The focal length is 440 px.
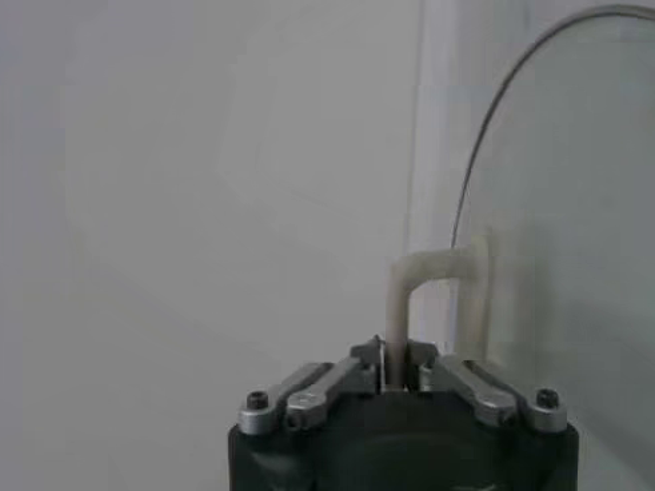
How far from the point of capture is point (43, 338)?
530 mm

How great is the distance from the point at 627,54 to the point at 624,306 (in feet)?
0.335

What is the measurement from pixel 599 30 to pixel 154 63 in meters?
0.478

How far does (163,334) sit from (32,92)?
30.5 cm

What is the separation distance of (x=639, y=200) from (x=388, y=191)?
397 millimetres

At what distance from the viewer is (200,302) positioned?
1.770 ft

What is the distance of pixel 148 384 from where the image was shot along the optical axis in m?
0.543

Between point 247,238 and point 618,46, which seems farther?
point 247,238

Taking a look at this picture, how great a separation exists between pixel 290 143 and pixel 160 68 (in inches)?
6.62

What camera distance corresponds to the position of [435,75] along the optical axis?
460mm

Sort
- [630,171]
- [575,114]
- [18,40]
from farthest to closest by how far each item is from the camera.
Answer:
[18,40] → [575,114] → [630,171]

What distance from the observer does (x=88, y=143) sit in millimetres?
519

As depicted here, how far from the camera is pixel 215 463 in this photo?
0.558 metres

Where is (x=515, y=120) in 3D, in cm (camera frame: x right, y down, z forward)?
(11.9, -7.9, 26.8)

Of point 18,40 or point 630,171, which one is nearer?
point 630,171

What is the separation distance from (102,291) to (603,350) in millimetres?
518

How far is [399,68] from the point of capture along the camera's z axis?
21.47 inches

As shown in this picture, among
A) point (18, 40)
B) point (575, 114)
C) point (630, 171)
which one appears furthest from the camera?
point (18, 40)

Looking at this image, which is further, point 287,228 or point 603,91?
point 287,228

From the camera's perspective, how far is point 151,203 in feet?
1.733

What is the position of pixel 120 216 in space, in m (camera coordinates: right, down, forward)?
(-0.237, -0.033, 0.526)

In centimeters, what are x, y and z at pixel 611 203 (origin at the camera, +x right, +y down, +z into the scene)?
(11.9, -1.8, 17.4)

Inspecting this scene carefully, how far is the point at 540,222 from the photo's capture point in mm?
232
